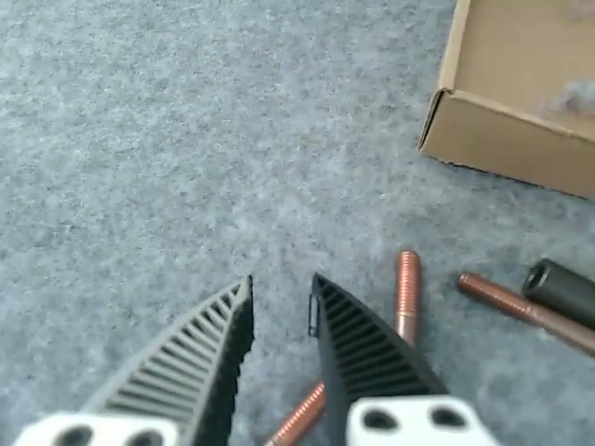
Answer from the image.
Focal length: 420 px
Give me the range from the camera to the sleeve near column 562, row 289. Approximately 15.6 centimetres.
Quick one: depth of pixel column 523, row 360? Somewhere near 15.7 centimetres.
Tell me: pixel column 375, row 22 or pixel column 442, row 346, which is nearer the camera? Going with pixel column 442, row 346.
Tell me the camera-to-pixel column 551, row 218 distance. I'd say 18.1 centimetres.
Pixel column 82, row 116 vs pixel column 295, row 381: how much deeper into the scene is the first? 5.5 centimetres farther.
